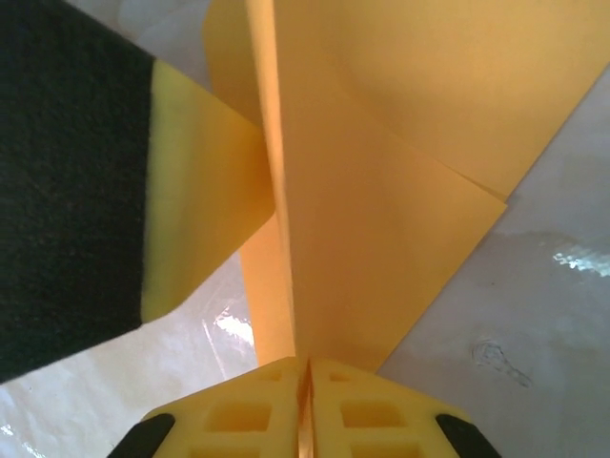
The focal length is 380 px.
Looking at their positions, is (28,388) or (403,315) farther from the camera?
(28,388)

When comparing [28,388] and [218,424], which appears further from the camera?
[28,388]

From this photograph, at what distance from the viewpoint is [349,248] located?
0.093 m

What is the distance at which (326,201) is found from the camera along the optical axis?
0.307 feet

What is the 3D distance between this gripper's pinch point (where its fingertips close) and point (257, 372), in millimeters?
18

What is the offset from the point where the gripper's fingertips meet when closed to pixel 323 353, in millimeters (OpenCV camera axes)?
(4, -4, 3)

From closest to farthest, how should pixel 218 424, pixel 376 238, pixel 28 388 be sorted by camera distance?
pixel 218 424 < pixel 376 238 < pixel 28 388

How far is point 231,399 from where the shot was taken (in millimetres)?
70

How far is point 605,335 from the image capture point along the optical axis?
0.076m

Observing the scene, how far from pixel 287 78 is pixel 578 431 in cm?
10.3

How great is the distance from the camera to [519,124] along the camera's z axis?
0.078m

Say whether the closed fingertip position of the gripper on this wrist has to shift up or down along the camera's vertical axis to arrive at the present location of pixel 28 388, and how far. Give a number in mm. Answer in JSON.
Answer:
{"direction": "down", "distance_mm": 29}

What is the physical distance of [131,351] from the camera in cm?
12.9

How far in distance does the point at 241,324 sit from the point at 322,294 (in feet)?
0.096

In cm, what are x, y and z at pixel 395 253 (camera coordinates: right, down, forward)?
(2.1, 0.5, 8.9)

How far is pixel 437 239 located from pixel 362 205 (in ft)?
0.062

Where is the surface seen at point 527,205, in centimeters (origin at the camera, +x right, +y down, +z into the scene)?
(4.8, -0.6, 8.0)

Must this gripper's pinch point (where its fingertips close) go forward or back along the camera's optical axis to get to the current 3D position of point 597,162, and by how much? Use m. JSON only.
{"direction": "back", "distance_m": 0.019}

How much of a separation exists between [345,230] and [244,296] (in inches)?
1.47

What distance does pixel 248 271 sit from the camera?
107mm

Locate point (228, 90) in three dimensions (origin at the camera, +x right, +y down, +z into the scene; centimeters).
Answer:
(-2.2, -4.0, 10.5)

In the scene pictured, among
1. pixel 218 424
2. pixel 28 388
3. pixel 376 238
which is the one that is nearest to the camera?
pixel 218 424

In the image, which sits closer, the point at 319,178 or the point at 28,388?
the point at 319,178

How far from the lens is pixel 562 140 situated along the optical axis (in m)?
0.076

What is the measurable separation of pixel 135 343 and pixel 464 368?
0.341 ft

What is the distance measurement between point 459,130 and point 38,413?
7.34 inches

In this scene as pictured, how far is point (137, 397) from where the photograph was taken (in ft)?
0.425
